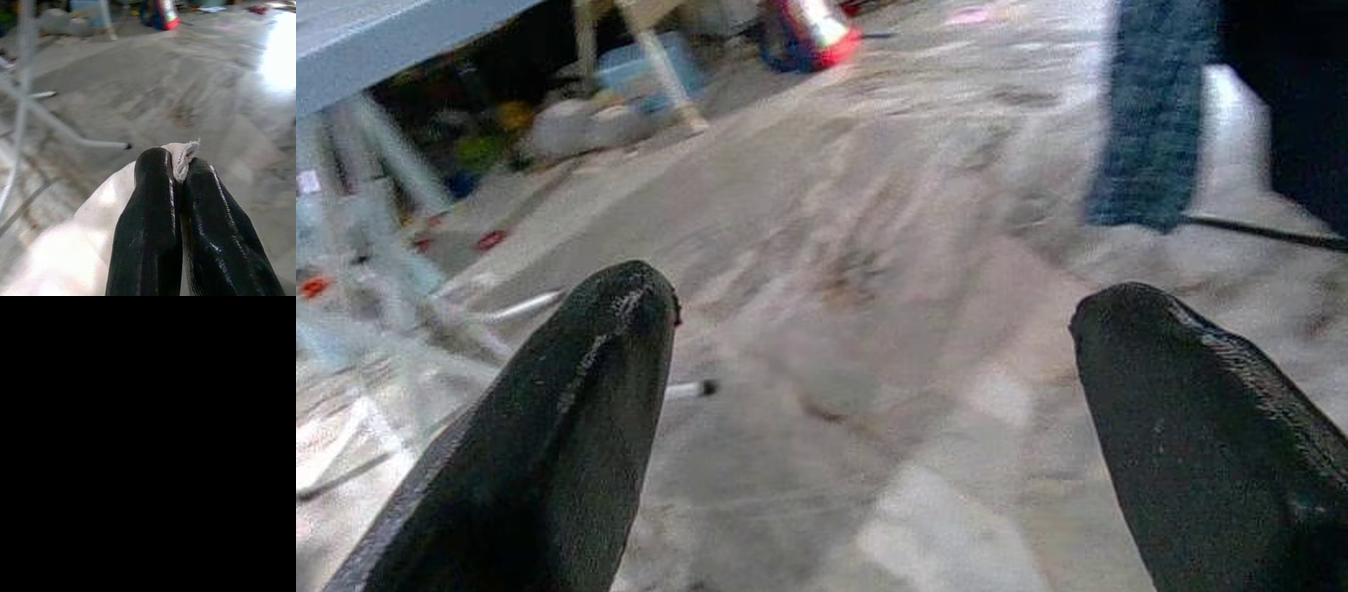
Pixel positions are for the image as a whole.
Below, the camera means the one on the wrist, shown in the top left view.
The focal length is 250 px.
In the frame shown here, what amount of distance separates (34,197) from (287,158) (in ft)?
3.374

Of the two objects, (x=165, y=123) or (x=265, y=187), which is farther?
(x=165, y=123)

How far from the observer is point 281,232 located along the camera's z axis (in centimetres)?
84.6

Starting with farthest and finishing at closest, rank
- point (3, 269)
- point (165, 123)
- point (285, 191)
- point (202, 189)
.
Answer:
point (165, 123)
point (285, 191)
point (3, 269)
point (202, 189)

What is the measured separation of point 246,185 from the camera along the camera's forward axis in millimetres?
954

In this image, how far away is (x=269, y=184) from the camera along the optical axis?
961 mm

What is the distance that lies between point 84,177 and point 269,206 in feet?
2.291

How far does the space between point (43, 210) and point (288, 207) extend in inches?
34.67

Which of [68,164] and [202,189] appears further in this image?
[68,164]

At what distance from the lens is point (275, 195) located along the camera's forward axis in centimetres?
92.9

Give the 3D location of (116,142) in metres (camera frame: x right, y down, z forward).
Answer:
(-0.125, -0.021, 0.999)

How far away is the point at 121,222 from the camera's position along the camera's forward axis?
0.234ft

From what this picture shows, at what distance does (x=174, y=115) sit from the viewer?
122.8 centimetres

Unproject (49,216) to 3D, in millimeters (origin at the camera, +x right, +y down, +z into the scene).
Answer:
(-331, 230, 854)

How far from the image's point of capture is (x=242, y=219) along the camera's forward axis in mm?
60

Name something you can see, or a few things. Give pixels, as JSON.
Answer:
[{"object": "thin pale cloth", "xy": [68, 246]}]

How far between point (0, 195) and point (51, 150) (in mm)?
242

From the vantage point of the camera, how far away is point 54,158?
1.008 meters
